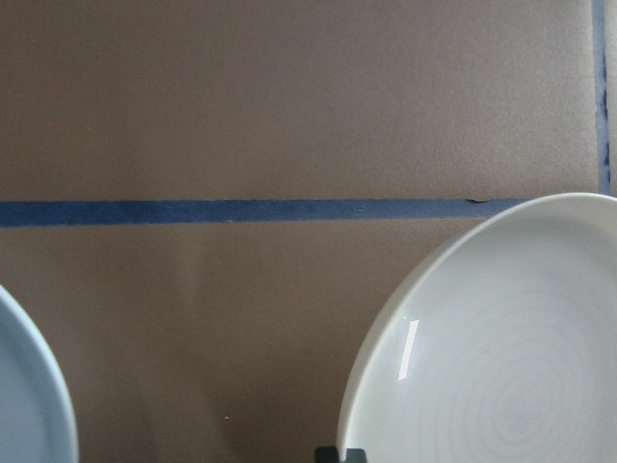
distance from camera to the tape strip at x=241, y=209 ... 198 millimetres
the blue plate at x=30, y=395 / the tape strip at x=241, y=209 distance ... 106 millimetres
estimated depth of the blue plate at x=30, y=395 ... 165 millimetres
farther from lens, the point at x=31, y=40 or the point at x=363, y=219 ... The point at x=363, y=219
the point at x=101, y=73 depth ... 176 millimetres
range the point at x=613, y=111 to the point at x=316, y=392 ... 245 millimetres
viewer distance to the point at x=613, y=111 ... 276 millimetres
